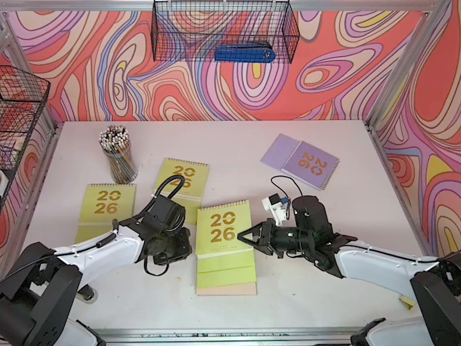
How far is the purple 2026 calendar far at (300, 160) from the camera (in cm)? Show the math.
Physical size ≈ 20.9 cm
Edges: (271, 146), (330, 174)
Size in pixels = √((330 − 271)² + (174 − 146)²) = 65 px
Focal length ≈ 340 px
Depth = focal length × physical size ÷ size in pixels = 340 × 20.9 ÷ 65 = 109.3 cm
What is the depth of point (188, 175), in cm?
107.2
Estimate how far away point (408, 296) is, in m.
0.507
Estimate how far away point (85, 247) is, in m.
0.523
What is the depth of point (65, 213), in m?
0.991
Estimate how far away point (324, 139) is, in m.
1.195
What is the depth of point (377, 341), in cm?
62.5
